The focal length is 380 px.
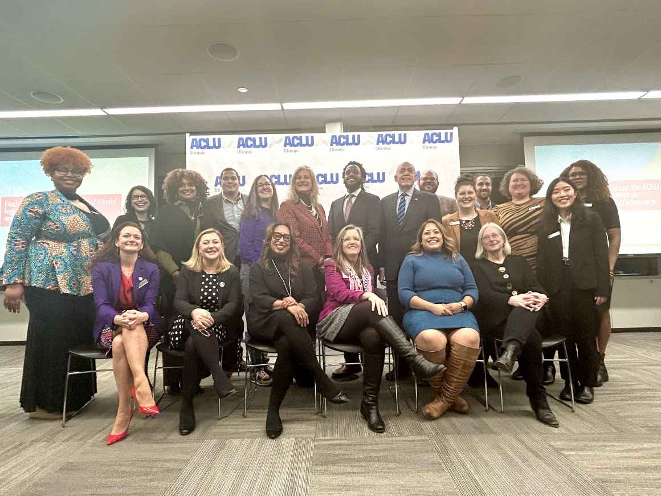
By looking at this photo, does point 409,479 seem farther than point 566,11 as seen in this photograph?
No

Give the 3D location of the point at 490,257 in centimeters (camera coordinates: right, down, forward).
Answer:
(119, 7, 280)

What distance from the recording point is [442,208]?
3.75m

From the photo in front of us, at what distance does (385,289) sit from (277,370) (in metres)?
1.13

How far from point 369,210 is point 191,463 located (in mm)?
2322

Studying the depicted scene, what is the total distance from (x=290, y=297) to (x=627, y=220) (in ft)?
18.9

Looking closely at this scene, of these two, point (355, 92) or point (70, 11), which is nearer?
point (70, 11)

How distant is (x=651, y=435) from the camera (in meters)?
2.16

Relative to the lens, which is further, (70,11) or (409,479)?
(70,11)

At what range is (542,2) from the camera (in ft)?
10.3

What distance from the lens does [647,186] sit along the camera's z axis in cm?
575

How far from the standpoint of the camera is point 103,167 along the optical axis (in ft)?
19.4

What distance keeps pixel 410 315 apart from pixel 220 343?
131cm

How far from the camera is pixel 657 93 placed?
16.1 ft

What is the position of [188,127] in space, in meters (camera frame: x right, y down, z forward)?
(-2.11, -1.78, 5.60)

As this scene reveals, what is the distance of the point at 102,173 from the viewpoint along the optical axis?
5.91 metres

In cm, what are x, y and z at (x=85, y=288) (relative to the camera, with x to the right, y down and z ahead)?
(-172, 29, 266)

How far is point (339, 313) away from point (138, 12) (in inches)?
118

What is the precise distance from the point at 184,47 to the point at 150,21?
1.38 feet

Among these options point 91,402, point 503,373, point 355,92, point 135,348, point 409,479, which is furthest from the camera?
point 355,92

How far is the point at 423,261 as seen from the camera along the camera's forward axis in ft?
8.93

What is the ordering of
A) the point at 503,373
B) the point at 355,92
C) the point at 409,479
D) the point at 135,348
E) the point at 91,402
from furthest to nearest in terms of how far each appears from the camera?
the point at 355,92
the point at 503,373
the point at 91,402
the point at 135,348
the point at 409,479

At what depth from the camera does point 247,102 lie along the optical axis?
4.86 meters
